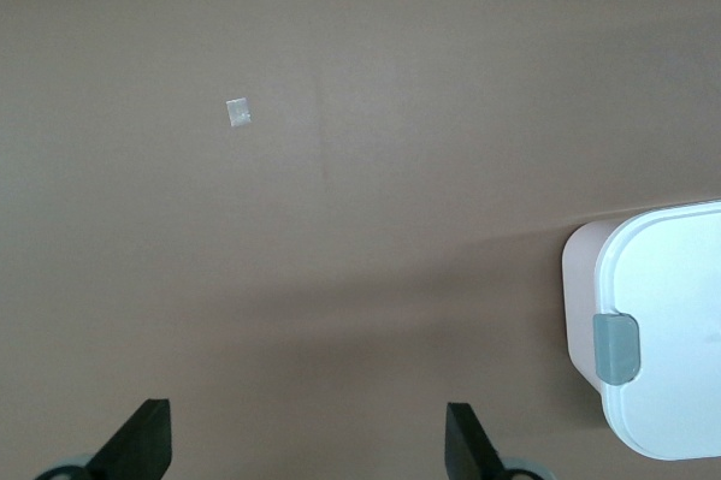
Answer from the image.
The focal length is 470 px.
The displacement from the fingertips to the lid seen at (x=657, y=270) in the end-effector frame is 290 mm to the right, 11 mm up and 245 mm forward.
